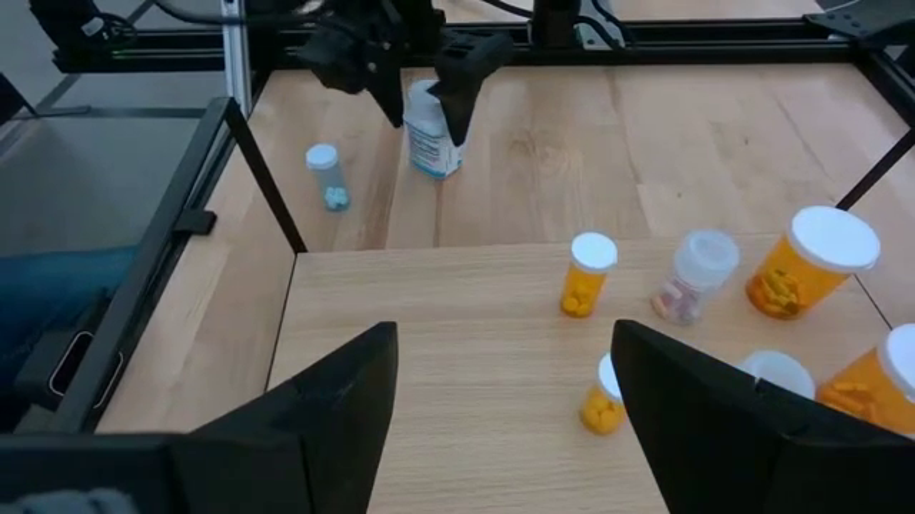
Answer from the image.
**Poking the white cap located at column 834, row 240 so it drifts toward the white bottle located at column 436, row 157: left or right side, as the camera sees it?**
Right.

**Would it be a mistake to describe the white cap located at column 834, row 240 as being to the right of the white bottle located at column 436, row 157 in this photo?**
No.

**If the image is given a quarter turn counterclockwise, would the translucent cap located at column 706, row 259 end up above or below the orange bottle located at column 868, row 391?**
Below.

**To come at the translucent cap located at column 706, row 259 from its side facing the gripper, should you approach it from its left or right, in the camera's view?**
Left.

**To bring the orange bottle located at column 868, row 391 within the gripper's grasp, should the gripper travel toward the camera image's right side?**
Yes.

